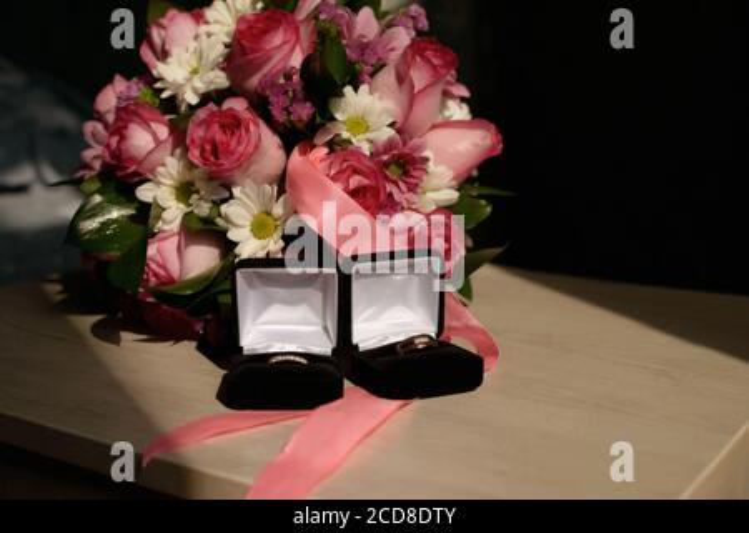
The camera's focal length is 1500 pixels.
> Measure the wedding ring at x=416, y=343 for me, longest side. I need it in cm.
1.8 cm
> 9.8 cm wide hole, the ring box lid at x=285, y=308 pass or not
yes
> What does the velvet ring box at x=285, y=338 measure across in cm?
4.7 cm
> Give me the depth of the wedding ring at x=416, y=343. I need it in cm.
68.8 cm
